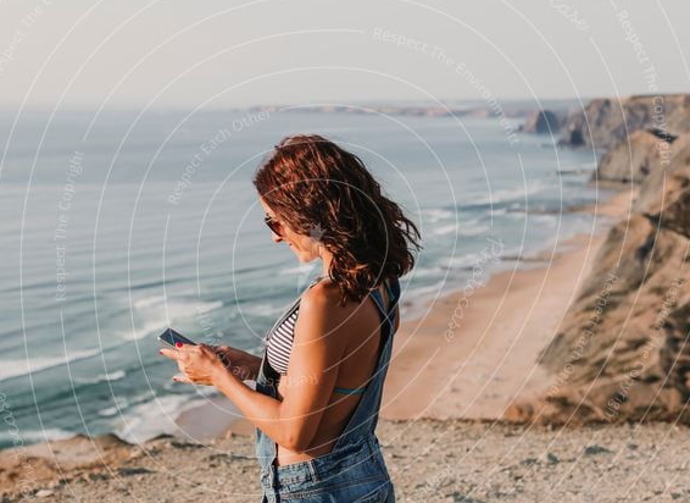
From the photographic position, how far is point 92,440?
29.1 ft

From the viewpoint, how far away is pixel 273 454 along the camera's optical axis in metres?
3.21

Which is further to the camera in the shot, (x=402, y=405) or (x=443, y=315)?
(x=443, y=315)

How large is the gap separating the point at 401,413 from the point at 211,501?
534cm

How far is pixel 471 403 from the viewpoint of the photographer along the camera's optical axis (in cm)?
1201

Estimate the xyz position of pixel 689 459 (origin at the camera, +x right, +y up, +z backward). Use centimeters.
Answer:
(255, -154, -744)

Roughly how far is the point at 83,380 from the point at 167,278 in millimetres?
4436

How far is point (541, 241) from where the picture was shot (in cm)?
2380

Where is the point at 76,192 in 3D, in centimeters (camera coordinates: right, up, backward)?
(-678, 149, -2511)

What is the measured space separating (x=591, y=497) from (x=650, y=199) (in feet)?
35.5

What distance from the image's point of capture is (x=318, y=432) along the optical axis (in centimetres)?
314

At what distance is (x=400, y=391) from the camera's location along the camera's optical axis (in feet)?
42.7

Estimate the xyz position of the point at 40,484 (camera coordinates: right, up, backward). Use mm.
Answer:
(-2284, -1743, -7379)

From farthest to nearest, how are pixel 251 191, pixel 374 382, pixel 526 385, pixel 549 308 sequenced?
pixel 251 191
pixel 549 308
pixel 526 385
pixel 374 382

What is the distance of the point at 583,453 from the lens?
7.67 meters

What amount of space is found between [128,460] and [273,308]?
746 centimetres

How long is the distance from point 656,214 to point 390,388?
422 centimetres

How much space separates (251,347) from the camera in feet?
48.8

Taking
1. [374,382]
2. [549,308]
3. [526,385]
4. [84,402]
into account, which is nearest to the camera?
[374,382]

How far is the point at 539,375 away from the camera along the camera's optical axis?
12197mm

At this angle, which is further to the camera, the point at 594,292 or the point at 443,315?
the point at 443,315

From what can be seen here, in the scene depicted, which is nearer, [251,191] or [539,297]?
[539,297]

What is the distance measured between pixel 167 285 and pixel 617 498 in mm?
13524
